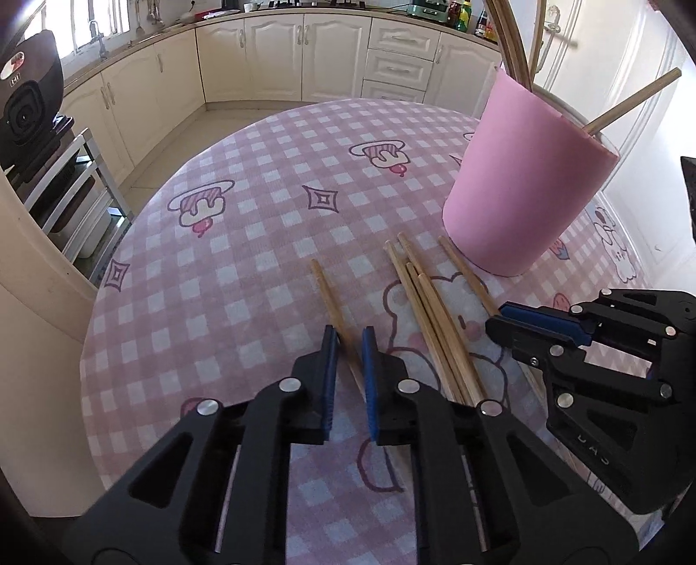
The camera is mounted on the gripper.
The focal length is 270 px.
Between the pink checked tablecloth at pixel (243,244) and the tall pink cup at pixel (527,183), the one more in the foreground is the tall pink cup.
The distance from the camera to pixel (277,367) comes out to 4.6 in.
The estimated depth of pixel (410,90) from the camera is 55.0 in.
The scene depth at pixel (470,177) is 5.5 in.
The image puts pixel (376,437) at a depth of 2.6 in.
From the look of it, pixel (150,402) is 3.7 in from the camera.
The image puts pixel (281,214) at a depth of 6.5 in.
